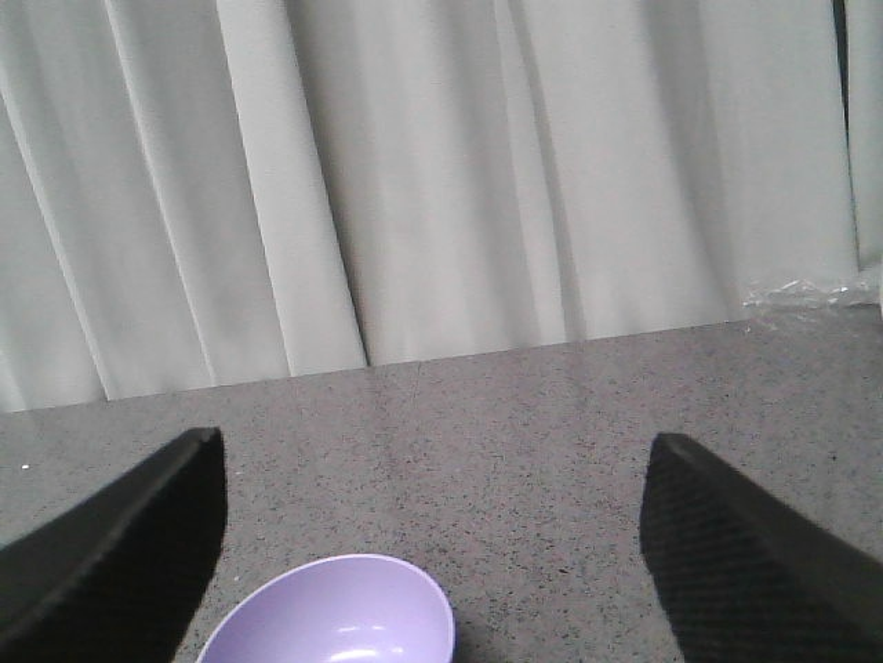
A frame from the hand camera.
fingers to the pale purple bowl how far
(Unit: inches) The fingertips are 12.6 in from the pale purple bowl.
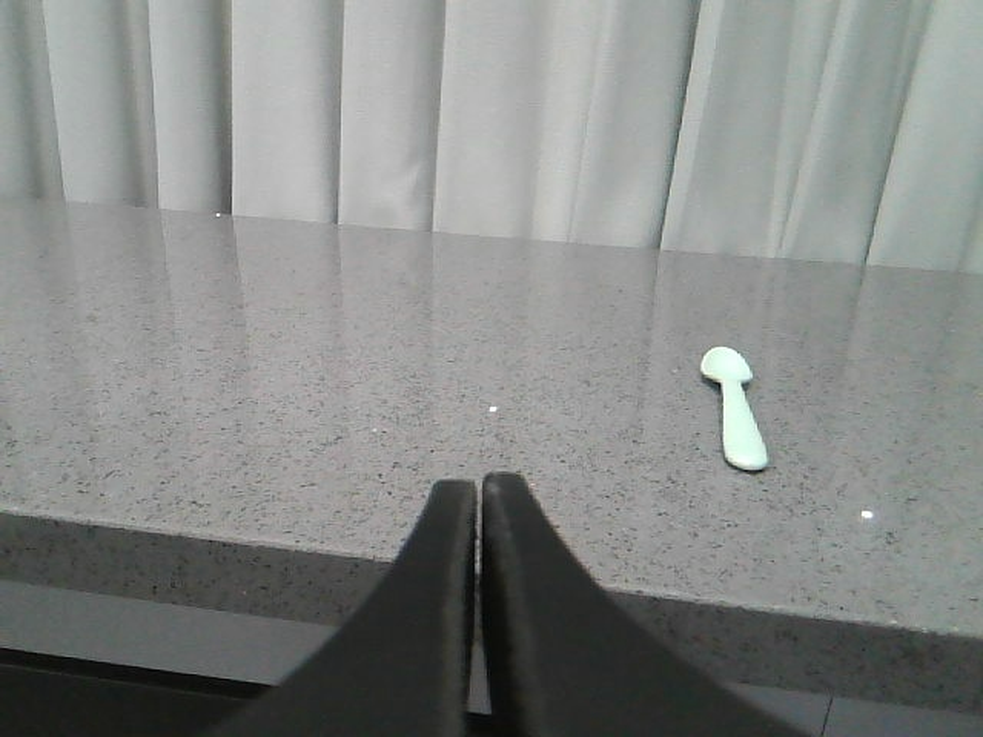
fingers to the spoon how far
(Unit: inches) The fingertips are 16.8 in from the spoon.
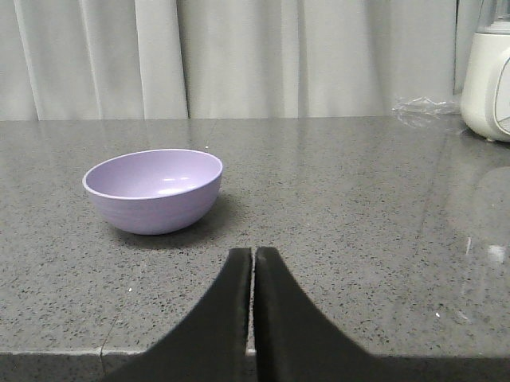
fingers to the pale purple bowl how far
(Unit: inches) The fingertips are 9.3 in from the pale purple bowl.
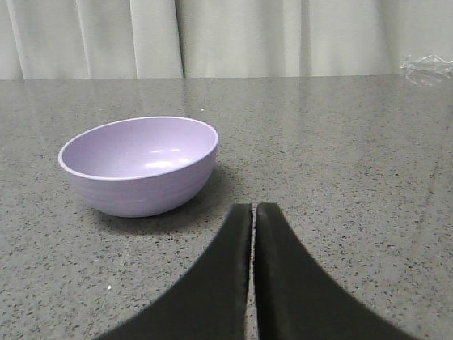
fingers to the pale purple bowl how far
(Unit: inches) The fingertips are 11.8 in from the pale purple bowl.
